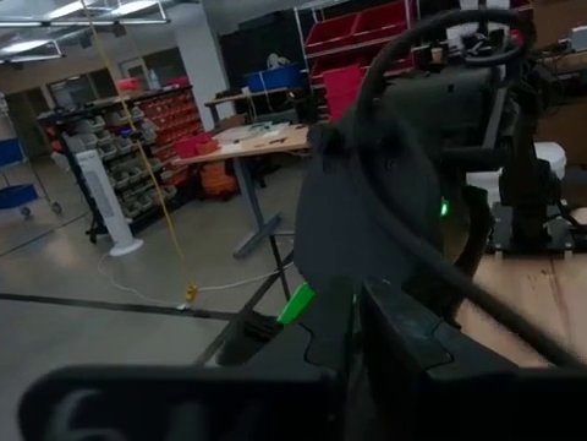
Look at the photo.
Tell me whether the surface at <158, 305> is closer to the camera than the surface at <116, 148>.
yes

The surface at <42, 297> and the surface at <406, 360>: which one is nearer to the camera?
the surface at <406, 360>

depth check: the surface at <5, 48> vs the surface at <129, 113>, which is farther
the surface at <5, 48>

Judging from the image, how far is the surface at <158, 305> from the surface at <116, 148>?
2.13 m

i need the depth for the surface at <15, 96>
5.55 m

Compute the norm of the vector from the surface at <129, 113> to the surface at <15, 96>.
2.64 m

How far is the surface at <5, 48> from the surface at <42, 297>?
3.97 m

